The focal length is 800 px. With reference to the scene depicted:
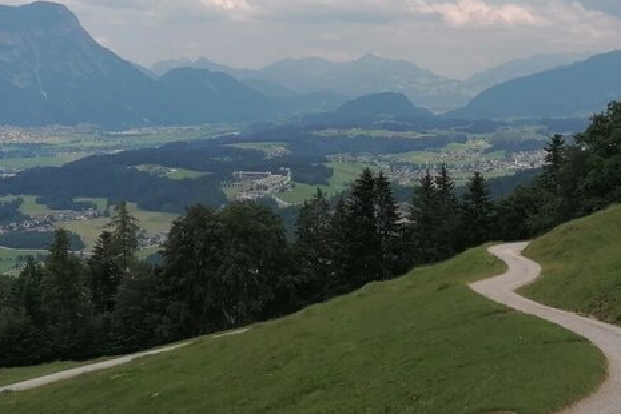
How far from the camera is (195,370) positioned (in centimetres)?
4238

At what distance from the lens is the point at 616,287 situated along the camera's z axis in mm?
39000

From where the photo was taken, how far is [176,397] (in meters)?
36.7

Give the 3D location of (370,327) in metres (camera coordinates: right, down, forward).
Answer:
(3.26, 6.28, 41.71)

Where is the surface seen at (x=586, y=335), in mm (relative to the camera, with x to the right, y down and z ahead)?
(11202, 5201, 31421)

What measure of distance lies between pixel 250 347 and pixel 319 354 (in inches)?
283

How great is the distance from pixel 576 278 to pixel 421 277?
63.3 ft

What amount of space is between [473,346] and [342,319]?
15138mm

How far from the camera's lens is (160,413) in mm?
34563

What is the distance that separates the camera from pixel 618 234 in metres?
53.4

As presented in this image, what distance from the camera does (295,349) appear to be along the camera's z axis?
40.3 metres

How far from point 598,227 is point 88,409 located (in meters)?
36.6

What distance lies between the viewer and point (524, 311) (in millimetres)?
37414

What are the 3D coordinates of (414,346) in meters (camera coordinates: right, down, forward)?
(4.56, 5.97, 34.15)

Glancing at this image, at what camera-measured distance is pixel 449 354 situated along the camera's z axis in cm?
3139

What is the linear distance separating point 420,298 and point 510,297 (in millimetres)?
5625

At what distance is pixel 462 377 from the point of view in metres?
27.8
